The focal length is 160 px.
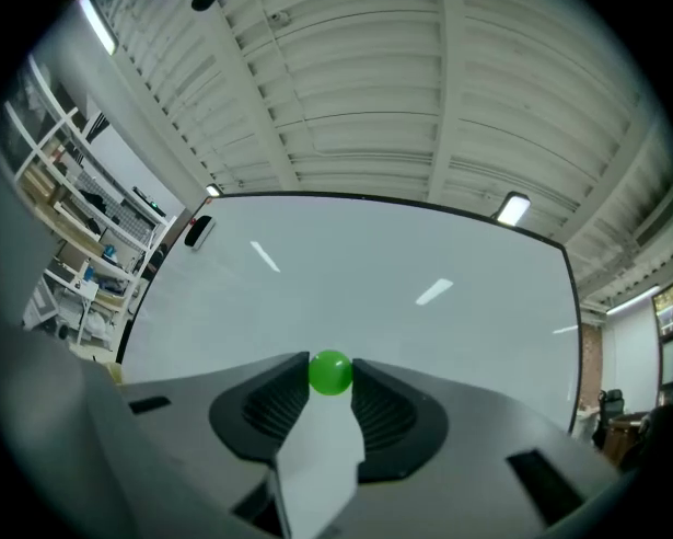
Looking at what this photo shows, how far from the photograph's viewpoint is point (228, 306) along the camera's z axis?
0.295 meters

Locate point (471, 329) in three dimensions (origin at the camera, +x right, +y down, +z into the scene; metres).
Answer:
(0.212, 0.093, 0.213)

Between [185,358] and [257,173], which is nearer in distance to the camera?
[185,358]

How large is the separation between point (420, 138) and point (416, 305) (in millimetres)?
1511

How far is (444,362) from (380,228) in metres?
0.262

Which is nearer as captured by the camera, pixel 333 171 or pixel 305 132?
pixel 305 132

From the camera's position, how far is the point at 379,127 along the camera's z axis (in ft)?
3.624

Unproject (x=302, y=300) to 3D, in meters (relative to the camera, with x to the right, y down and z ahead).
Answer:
(-0.058, 0.054, 0.279)

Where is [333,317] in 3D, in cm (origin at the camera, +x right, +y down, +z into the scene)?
(-0.5, 7.6, 25.8)

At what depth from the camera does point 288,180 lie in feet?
5.719

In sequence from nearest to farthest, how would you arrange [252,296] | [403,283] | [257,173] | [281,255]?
[403,283] → [252,296] → [281,255] → [257,173]

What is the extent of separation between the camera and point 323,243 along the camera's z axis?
329 millimetres

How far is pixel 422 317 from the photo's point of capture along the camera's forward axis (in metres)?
0.236

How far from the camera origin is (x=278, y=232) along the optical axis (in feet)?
1.198

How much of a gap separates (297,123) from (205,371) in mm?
1847

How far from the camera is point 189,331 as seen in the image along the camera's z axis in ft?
0.921

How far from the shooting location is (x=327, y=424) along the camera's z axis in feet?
0.601

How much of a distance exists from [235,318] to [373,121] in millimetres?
1594

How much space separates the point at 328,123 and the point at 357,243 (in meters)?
1.498

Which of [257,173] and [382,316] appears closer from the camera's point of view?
[382,316]

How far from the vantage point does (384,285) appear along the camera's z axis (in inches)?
10.63

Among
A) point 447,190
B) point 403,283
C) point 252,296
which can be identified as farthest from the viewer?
point 447,190

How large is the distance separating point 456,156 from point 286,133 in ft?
5.214
